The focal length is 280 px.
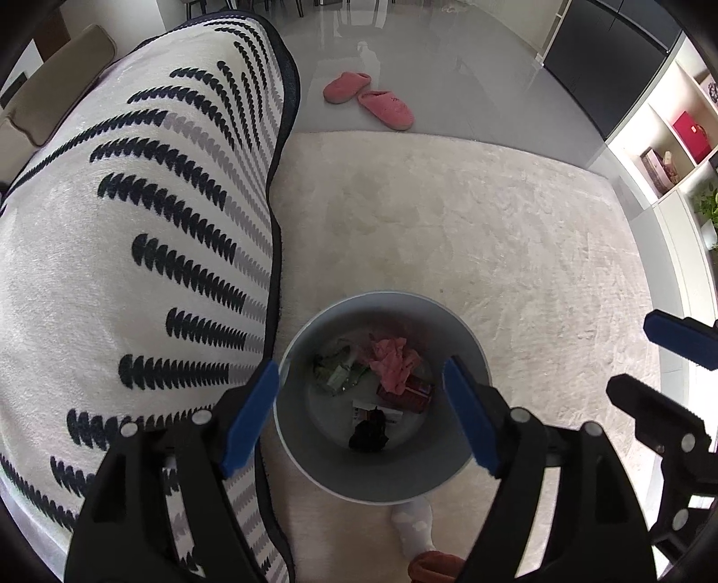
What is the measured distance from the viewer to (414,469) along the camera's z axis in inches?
11.34

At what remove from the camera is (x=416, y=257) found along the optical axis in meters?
0.598

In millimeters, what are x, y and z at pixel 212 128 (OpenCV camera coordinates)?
(-168, -184, 240)

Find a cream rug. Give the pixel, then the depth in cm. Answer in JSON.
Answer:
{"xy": [494, 224], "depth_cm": 63.7}

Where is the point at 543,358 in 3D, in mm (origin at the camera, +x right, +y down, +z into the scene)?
(440, 160, 541)

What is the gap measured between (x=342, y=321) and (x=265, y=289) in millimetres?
133

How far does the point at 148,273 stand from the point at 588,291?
36.81 inches

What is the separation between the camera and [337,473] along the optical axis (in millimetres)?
280

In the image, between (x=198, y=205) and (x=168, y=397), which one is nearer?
(x=168, y=397)

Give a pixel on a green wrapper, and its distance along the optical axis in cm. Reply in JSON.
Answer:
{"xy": [337, 372], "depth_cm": 48.5}

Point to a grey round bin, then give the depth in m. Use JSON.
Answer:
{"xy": [467, 345], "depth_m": 0.282}

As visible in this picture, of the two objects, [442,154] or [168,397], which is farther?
[442,154]

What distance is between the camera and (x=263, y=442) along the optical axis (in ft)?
1.490

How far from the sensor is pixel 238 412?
0.075m

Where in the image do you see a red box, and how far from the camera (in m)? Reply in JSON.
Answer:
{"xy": [413, 395], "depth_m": 0.449}

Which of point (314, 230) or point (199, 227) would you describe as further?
point (314, 230)

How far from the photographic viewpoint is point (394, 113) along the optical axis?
2.323 feet

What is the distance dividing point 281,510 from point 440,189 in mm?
837

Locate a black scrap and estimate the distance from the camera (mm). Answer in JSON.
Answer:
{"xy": [369, 433], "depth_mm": 439}

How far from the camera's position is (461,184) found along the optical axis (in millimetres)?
669

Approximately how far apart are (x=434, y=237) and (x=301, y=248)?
30.2 cm

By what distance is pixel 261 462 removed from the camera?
379 mm
